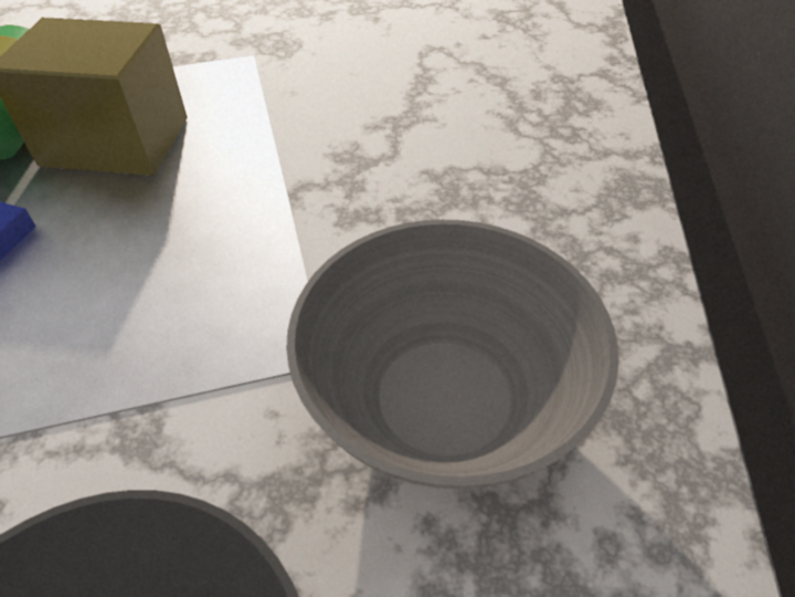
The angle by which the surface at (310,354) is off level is 63°.
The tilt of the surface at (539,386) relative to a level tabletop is 50°.
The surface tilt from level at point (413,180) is 0°.
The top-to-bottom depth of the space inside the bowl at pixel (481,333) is 4.6 centimeters.
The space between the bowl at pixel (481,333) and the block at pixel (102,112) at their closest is 16.7 centimeters.
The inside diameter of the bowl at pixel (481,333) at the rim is 11.8 centimeters.
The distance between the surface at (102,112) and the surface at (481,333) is 24.3 centimeters.
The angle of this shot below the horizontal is 49°.
